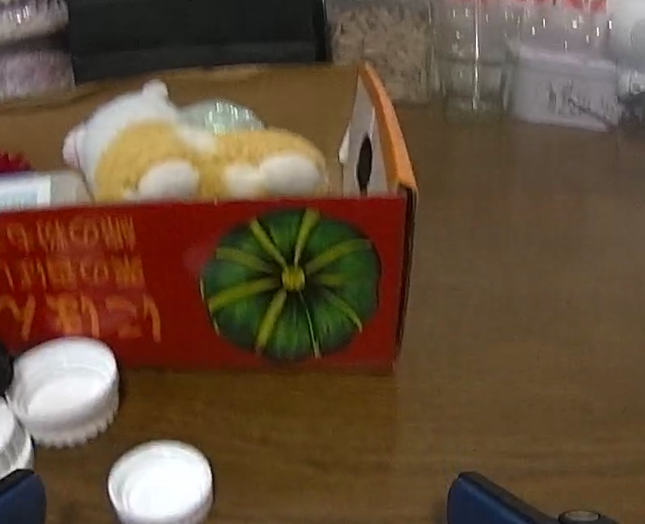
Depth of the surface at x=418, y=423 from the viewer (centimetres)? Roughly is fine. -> 20 centimeters
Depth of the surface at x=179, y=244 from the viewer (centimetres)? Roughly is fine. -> 20 centimeters
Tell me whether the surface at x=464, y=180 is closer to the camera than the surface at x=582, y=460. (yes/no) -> no
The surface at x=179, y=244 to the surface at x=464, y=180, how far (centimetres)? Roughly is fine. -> 26 centimeters
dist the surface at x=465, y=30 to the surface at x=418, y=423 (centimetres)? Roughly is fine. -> 46 centimeters
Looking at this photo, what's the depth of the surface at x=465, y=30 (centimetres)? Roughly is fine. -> 56 centimeters
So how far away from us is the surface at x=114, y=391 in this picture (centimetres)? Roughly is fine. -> 20 centimeters
